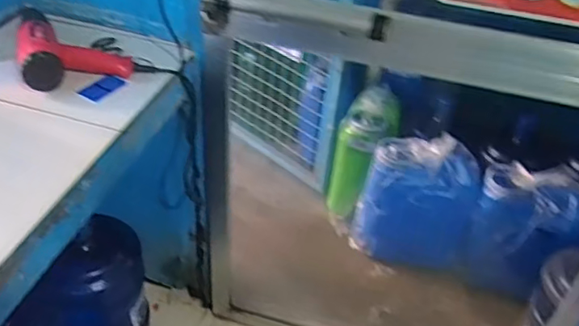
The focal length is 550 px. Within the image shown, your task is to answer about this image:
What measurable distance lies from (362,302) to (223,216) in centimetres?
58.9

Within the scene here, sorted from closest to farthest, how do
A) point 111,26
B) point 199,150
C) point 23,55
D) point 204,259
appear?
point 23,55 < point 111,26 < point 199,150 < point 204,259

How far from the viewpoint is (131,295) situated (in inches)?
53.65

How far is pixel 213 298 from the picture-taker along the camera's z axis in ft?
5.172

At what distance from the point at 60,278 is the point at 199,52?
596 millimetres

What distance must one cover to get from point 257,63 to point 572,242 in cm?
120.4

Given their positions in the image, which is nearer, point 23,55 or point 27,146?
point 23,55

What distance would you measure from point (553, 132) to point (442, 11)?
0.533 meters

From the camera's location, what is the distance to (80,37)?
1.102 metres

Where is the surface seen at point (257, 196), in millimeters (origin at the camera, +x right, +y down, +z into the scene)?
(-123, 126, 2095)

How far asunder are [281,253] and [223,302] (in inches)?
10.33

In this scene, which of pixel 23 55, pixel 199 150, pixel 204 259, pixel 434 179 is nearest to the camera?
pixel 23 55

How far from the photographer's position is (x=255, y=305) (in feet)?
5.270

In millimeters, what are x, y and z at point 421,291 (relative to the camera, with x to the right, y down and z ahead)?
(432, 419, 1799)

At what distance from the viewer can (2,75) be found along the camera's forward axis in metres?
1.058

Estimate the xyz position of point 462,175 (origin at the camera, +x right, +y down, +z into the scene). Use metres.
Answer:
(0.518, 0.039, 1.654)

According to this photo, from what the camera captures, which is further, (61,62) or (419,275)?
(419,275)

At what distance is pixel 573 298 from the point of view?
1.218m

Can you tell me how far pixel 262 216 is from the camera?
187.2 centimetres

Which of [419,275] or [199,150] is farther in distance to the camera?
[419,275]

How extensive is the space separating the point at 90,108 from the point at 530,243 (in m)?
1.250

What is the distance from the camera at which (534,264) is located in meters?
1.588

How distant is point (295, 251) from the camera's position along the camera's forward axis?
178.5 cm
